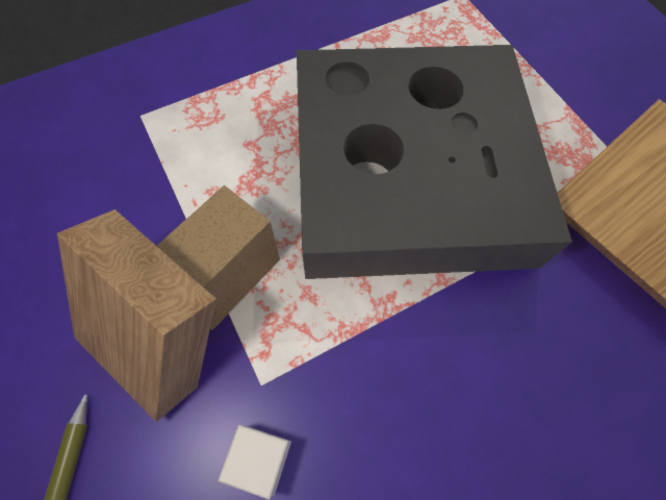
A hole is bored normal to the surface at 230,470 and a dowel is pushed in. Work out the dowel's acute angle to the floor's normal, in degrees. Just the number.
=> 1
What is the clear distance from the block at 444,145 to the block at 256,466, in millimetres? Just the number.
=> 130
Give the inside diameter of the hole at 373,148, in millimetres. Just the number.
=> 53
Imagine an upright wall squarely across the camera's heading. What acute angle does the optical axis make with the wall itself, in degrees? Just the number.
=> 24
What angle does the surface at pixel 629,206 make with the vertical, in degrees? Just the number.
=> 63
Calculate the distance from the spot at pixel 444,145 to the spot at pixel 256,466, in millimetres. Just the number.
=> 295
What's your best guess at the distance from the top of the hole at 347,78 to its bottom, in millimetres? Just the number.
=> 8
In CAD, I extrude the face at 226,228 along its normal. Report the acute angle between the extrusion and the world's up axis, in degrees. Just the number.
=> 0
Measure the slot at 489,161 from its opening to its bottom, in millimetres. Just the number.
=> 7
